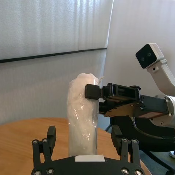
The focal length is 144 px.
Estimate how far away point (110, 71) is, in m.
1.28
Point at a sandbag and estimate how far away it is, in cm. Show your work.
Position in the image: (83, 113)
Edges: (66, 114), (98, 114)
Size in pixels = 98 - 66 = 32 px
Actual size ≈ 4.2 cm
Depth = focal length · actual size / size in pixels = 144 · 4.2 / 32 = 18.9 cm
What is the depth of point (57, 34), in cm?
69.7
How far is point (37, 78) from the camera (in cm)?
67.4
